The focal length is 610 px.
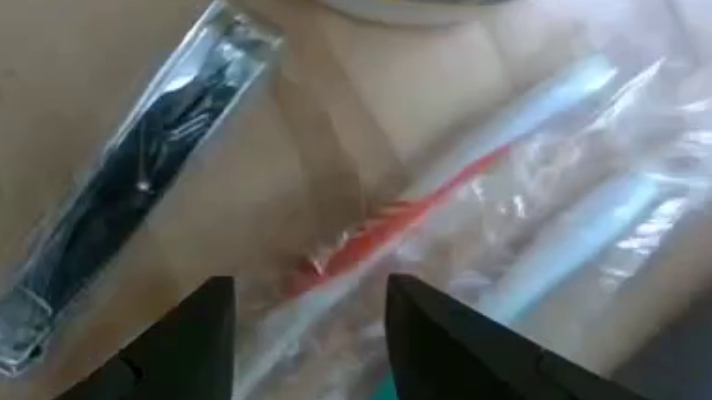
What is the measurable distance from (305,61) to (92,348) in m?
0.07

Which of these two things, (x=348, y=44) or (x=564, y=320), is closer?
(x=348, y=44)

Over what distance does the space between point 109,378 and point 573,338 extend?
0.389 feet

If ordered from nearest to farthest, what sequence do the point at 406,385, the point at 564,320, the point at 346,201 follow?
1. the point at 406,385
2. the point at 346,201
3. the point at 564,320

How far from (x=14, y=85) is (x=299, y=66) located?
5.6 centimetres

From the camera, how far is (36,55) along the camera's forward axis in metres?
0.10

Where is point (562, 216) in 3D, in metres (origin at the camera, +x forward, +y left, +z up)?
(0.153, -0.048, -0.004)

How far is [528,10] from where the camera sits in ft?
0.50

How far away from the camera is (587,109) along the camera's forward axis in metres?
0.16

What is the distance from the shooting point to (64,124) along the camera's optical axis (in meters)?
0.11

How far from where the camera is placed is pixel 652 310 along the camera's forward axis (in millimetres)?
163

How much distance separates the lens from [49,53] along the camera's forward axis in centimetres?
10.6

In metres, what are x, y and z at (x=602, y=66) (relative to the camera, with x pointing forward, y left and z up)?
(0.160, -0.060, 0.033)

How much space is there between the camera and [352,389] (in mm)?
129

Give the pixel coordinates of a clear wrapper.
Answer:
(128, 190)

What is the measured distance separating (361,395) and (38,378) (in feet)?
0.21

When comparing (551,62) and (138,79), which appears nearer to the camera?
(138,79)

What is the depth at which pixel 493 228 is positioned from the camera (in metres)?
0.14
